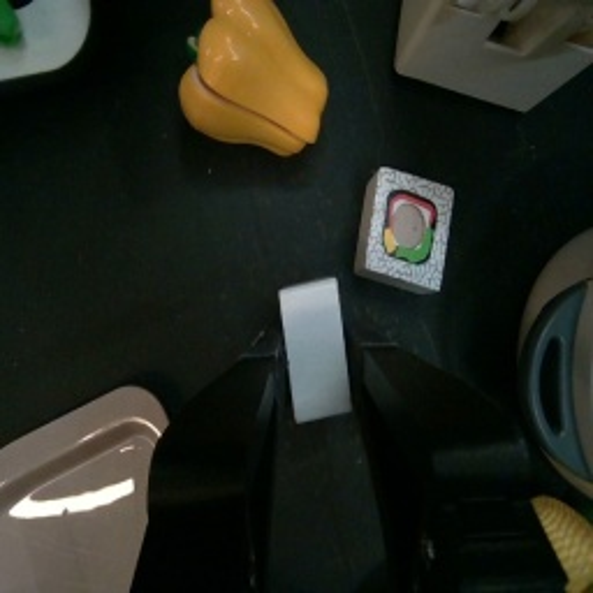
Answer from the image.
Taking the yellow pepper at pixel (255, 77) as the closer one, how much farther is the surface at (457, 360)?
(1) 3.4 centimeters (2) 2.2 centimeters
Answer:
(1)
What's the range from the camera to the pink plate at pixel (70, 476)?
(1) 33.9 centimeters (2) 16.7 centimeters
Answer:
(2)
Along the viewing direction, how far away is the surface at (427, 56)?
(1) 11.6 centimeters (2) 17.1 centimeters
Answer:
(2)
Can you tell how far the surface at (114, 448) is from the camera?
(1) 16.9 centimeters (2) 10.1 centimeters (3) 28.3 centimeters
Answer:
(1)
